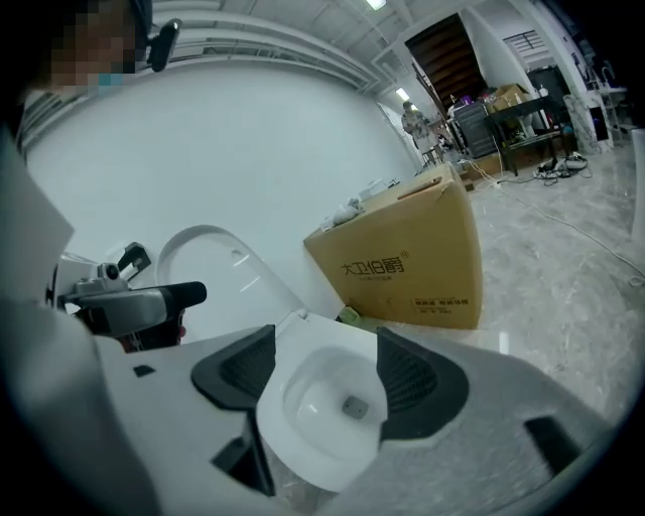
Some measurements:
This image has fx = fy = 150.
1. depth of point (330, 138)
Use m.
1.309m
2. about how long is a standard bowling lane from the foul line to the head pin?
about 18 metres (60 feet)
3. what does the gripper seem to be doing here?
it seems to be reaching toward a white toilet with its lid up, maybe to handle the seat or lid.
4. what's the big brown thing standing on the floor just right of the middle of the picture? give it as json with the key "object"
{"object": "cardboard box"}
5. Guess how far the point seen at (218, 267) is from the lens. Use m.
0.487m
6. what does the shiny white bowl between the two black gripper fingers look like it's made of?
glazed ceramic
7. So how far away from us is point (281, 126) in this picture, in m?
0.989m
